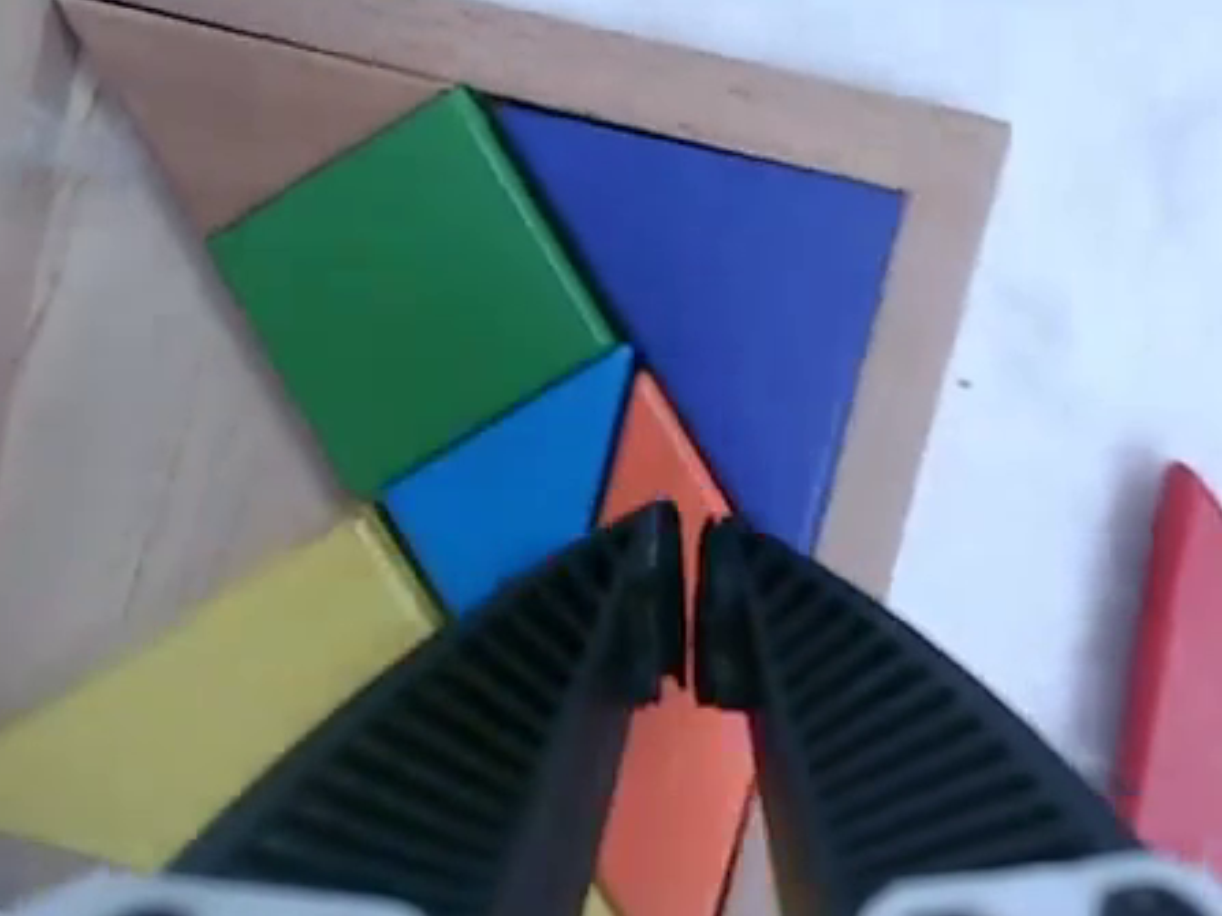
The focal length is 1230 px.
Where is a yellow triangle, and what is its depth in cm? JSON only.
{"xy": [206, 717], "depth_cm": 14.7}
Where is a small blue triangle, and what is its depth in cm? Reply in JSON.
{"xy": [518, 482], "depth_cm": 14.2}
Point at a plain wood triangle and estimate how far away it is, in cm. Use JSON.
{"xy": [233, 113], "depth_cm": 14.1}
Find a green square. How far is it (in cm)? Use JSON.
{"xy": [408, 288], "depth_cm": 14.1}
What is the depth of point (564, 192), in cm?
14.0
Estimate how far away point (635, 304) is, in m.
0.140
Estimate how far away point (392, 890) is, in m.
0.080
